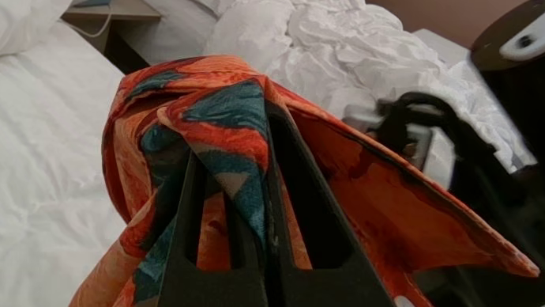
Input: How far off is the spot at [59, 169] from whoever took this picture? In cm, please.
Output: roughly 72.1 cm
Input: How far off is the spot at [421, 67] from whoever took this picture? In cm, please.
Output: roughly 134.6 cm
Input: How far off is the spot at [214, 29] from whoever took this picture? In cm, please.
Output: roughly 143.9 cm
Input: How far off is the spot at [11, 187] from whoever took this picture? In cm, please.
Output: roughly 65.8 cm
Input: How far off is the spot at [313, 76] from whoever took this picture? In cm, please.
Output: roughly 127.3 cm
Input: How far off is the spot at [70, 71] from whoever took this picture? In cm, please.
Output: roughly 100.4 cm
